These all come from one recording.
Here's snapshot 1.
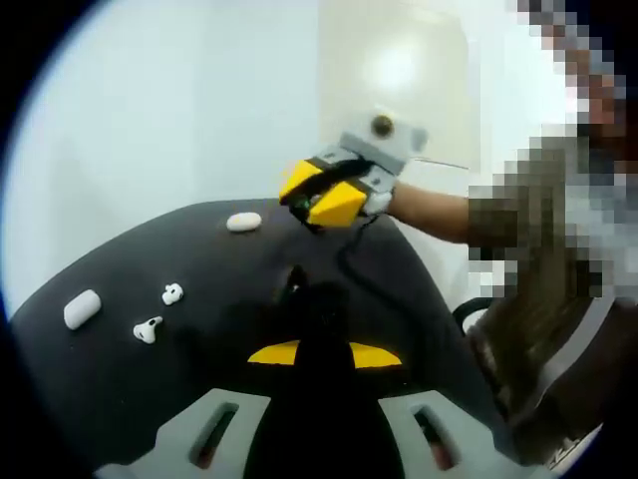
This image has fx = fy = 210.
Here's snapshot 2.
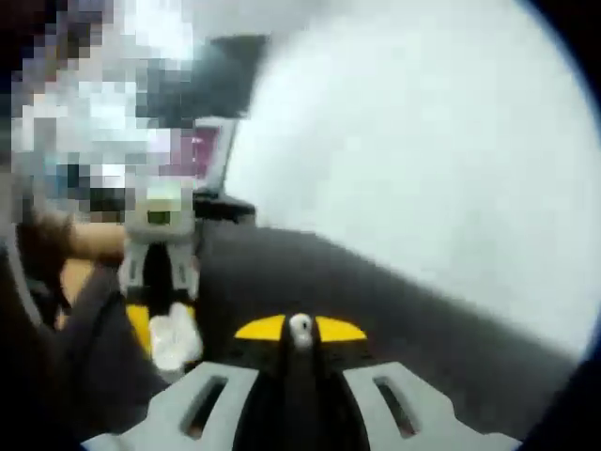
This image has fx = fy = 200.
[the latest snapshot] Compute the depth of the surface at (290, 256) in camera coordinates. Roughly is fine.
49 cm.
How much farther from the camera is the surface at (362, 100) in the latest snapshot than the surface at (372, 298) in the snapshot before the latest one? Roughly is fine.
48 cm.
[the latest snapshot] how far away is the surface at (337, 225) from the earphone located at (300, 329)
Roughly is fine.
67 cm.
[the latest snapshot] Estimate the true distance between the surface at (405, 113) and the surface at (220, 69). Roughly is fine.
67 cm.
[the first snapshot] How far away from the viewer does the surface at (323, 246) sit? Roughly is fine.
29 cm.
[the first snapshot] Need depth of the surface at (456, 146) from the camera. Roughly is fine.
59 cm.
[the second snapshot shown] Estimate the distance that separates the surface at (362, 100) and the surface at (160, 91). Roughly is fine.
85 cm.
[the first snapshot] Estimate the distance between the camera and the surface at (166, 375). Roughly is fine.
8 cm.
